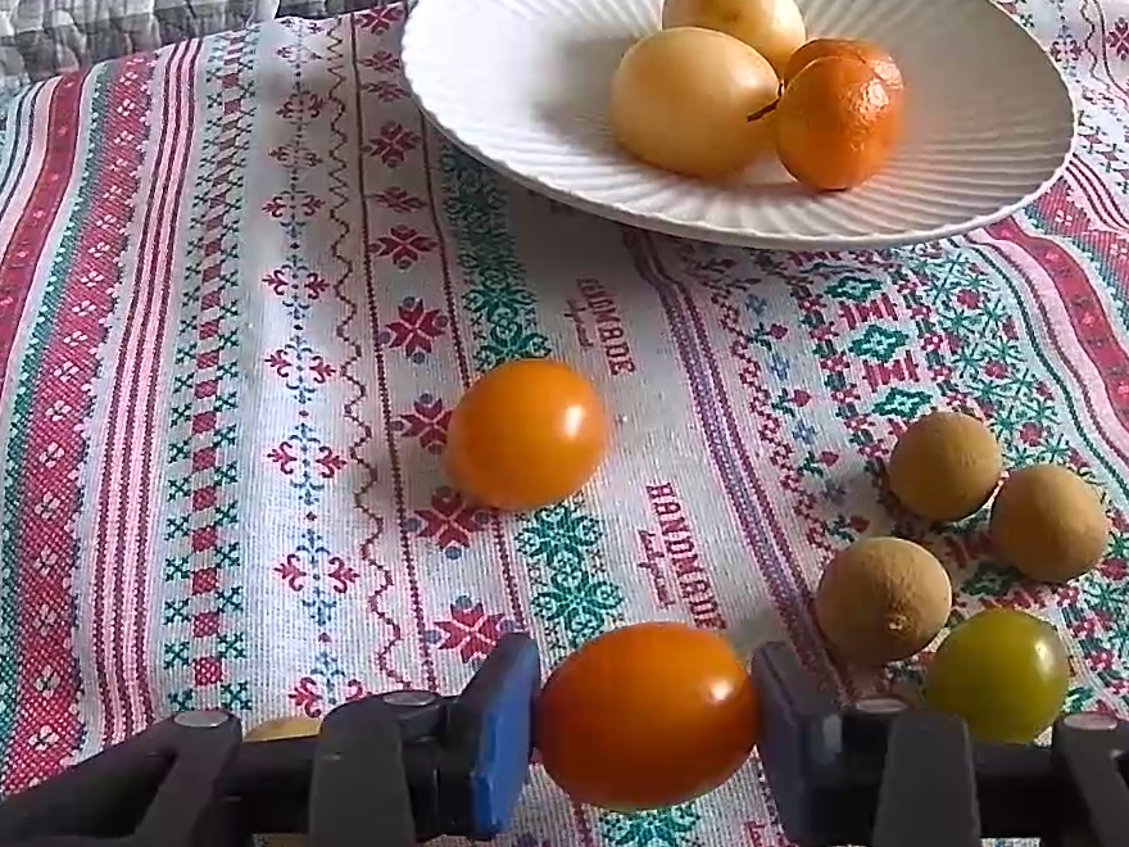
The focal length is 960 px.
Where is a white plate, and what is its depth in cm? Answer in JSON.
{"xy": [492, 73], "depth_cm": 27.3}
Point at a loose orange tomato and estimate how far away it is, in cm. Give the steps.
Position in the image: (526, 431)
Edges: (445, 435), (610, 435)
Size in the image = 610 − 445 = 165 px
Actual size ≈ 3.6 cm
Depth = focal length × actual size ÷ size in the image = 960 × 3.6 ÷ 165 = 20.9 cm
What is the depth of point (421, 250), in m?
0.249
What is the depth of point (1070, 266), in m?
0.261
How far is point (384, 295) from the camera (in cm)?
24.3
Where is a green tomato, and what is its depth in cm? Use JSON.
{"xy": [998, 671], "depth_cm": 16.8}
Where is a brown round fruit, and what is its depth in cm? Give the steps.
Position in the image: (884, 598)
Edges: (823, 635), (943, 566)
Size in the image = √((943 − 823)² + (635 − 566)²) = 138 px
Actual size ≈ 2.8 cm
Depth = focal length × actual size ÷ size in the image = 960 × 2.8 ÷ 138 = 19.5 cm
